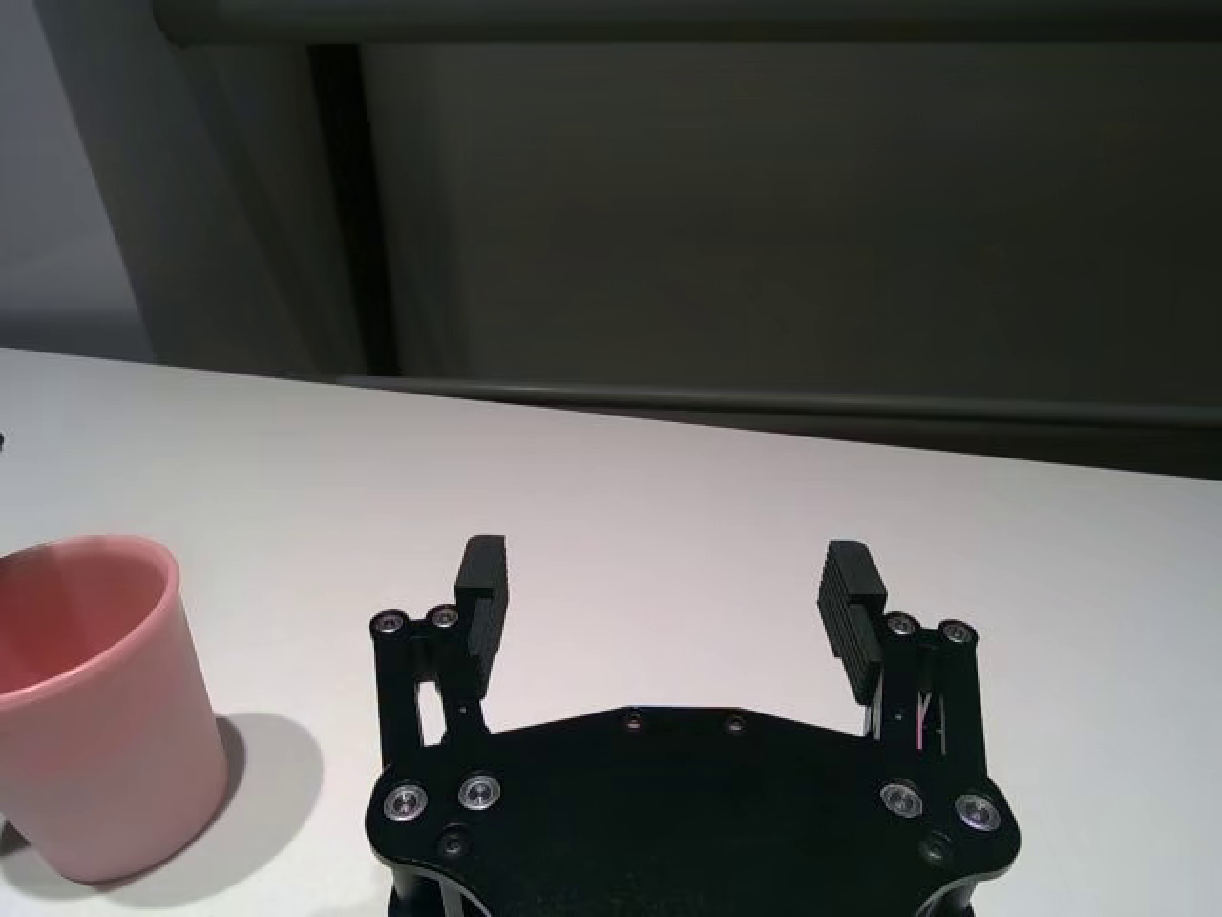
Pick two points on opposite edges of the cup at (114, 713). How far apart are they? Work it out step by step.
Actual span ≈ 10.1 cm
Edges: (114, 537), (114, 879)
Apparent span = 879 - 537 = 342 px
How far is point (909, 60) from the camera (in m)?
0.769
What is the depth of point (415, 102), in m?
0.848
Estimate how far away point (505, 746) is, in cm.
11.2
